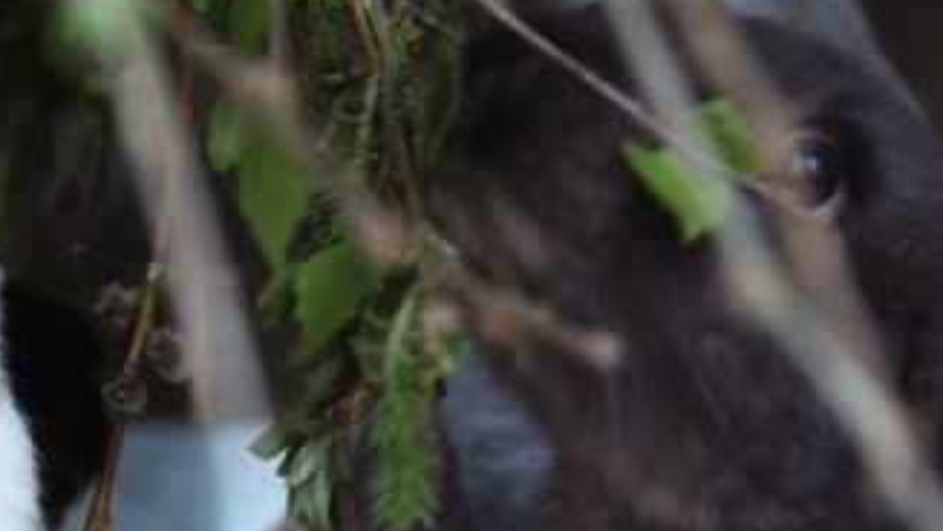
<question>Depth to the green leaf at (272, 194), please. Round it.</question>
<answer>Around 56 centimeters</answer>
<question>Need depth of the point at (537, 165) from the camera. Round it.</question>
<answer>Around 62 centimeters</answer>
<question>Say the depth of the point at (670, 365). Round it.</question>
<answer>Around 64 centimeters</answer>
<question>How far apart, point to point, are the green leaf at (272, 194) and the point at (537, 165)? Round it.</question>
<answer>Around 8 centimeters</answer>
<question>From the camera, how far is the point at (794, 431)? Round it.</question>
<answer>Around 63 centimeters</answer>
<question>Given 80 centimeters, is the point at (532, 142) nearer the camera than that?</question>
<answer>Yep</answer>
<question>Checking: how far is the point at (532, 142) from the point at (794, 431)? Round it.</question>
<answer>Around 8 centimeters</answer>
